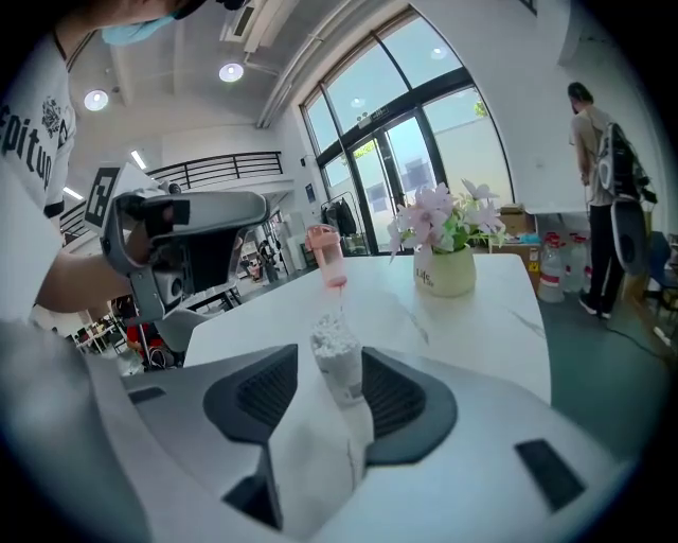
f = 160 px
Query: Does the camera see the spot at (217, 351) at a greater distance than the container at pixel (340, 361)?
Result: Yes
